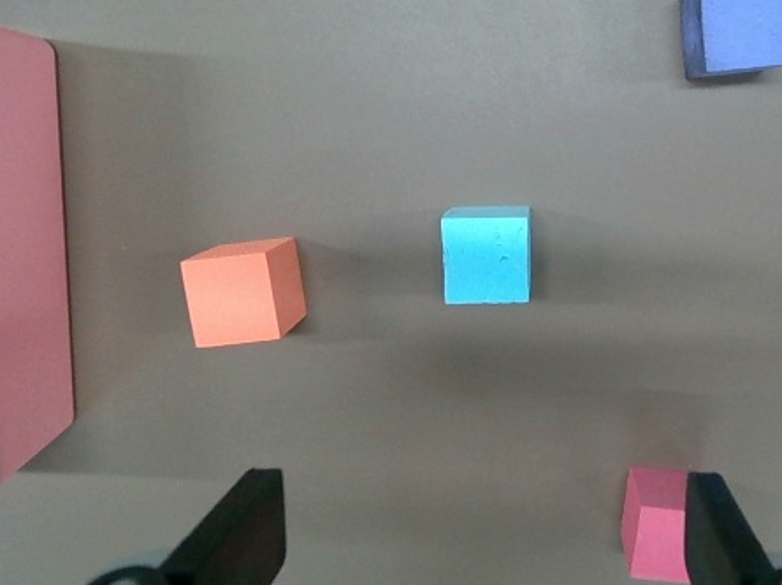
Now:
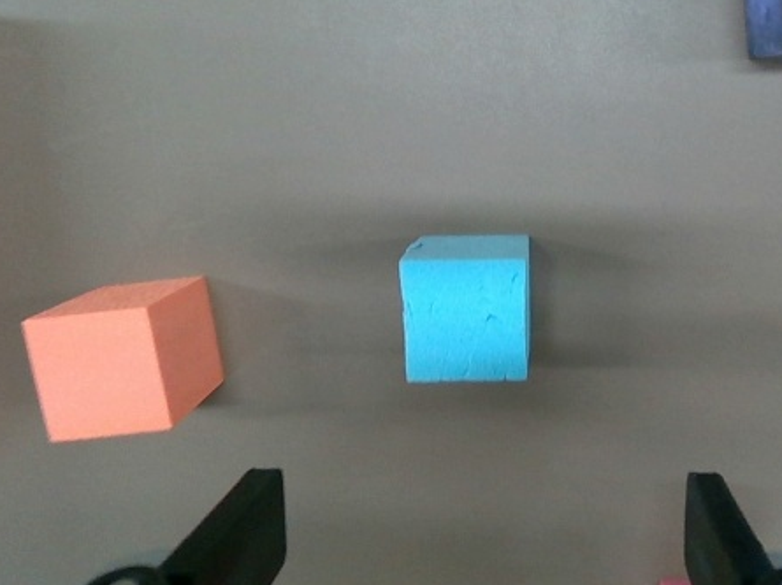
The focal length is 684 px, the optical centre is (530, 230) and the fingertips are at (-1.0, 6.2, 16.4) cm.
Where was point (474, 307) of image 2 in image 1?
[493, 251]
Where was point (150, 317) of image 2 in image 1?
[266, 259]
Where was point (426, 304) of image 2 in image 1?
[459, 248]
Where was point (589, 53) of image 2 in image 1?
[572, 75]
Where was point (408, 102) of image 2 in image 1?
[444, 111]
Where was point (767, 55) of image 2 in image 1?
[698, 76]
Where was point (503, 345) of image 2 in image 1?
[512, 277]
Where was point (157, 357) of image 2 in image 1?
[271, 287]
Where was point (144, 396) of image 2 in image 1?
[262, 315]
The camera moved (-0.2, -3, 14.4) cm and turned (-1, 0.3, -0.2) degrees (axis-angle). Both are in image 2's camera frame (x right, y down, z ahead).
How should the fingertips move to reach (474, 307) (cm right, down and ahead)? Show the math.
In image 1: (493, 251)
Lens distortion: small
Without the rotation = (493, 251) rotated by (1, -0.3, 0.2) degrees = (489, 239)
Shift in y = 239 − 307 = -68 px
Pixels from centre = 239 − 230 = 9 px
Depth = (focal length × move down − pixels from centre × move ahead) / shift = (684 × (-3) − 9 × 14.4) / (-68) = (-2052 − 129.6) / (-68) = -2181.6 / (-68) = 32.1 cm
Right of the camera = (x − centre x) × depth / focal length = (474 − 530) × 32.1 / 684 = -2.6 cm
Down from the camera = (y − centre y) × depth / focal length = (307 − 230) × 32.1 / 684 = 3.6 cm
Offset = (right, down, depth) − fingertips = (-2.6, 3.6, 32.1) − (-1.0, 6.2, 16.4) = (-1.6, -2.6, 15.7) cm
If I closed now, would that point be between the fingertips? no
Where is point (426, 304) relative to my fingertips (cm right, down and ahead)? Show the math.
In image 1: (459, 248)
Lens distortion: small
Without the rotation = (459, 248) rotated by (1, -0.3, 0.2) degrees = (455, 236)
Shift in y = 236 − 304 = -68 px
Pixels from centre = 236 − 230 = 6 px
Depth = (focal length × move down − pixels from centre × move ahead) / shift = (684 × (-3) − 6 × 14.4) / (-68) = (-2052 − 86.4) / (-68) = -2138.4 / (-68) = 31.4 cm
Right of the camera = (x − centre x) × depth / focal length = (426 − 530) × 31.4 / 684 = -4.8 cm
Down from the camera = (y − centre y) × depth / focal length = (304 − 230) × 31.4 / 684 = 3.4 cm
Offset = (right, down, depth) − fingertips = (-4.8, 3.4, 31.4) − (-1.0, 6.2, 16.4) = (-3.8, -2.8, 15.0) cm
If I closed now, would that point be between the fingertips? no
